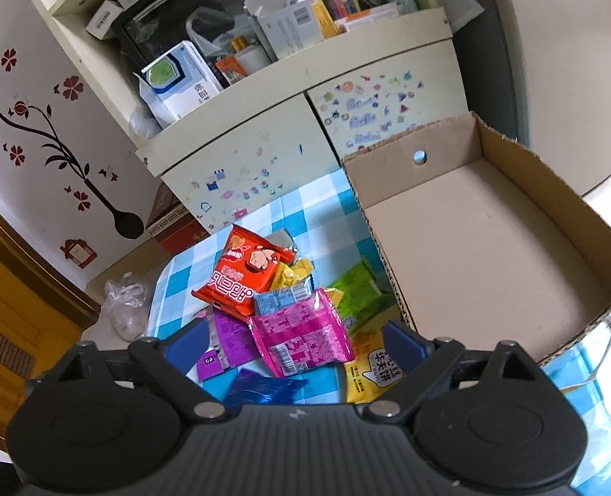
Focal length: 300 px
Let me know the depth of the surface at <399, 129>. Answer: ~443mm
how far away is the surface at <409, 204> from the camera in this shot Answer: ~340mm
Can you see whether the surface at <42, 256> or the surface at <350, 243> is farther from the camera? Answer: the surface at <42, 256>
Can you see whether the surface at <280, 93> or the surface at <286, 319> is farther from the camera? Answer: the surface at <280, 93>
